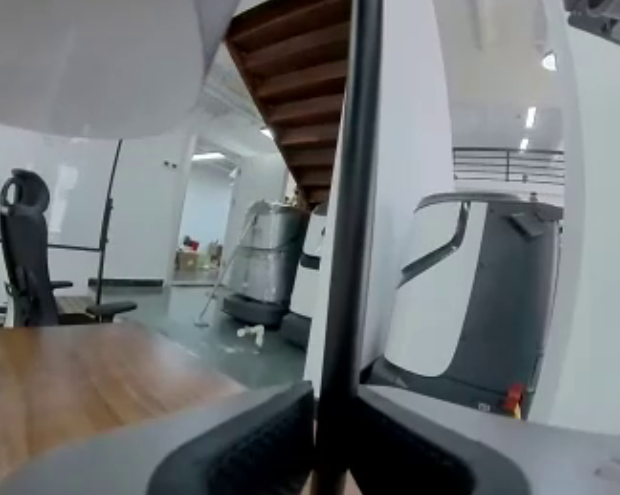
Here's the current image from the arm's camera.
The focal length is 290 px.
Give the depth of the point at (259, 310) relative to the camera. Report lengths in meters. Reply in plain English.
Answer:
2.33 meters from the camera.
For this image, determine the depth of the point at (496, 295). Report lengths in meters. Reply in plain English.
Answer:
I'd say 1.00 meters.
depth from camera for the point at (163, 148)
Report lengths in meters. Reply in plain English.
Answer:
3.28 meters or so.
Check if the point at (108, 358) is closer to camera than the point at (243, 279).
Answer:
yes
